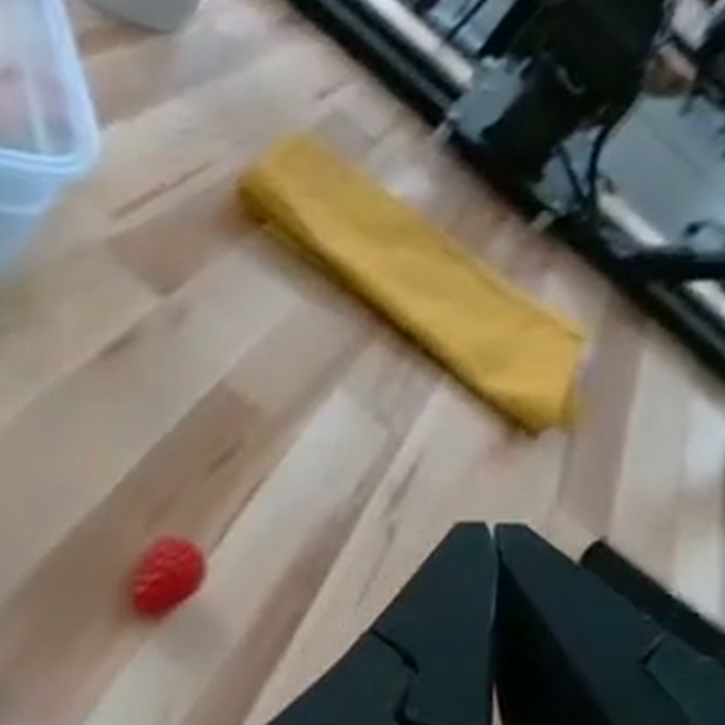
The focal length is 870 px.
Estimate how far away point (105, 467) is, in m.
0.328
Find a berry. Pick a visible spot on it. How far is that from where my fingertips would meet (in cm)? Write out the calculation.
Where the fingertips would meet: pixel (506, 569), depth ≈ 11.0 cm
Berry: pixel (166, 574), depth ≈ 29.6 cm
Forward = object depth − fingertip depth = 29.6 − 11.0 = 18.6 cm
Right of the fingertips ≈ -9.9 cm
Down from the fingertips ≈ 3.4 cm
Distance = √(forward² + right² + down²) = √(18.6² + (-9.9)² + 3.4²) = 21.3 cm
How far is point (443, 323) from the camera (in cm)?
51.6
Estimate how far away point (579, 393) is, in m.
0.587
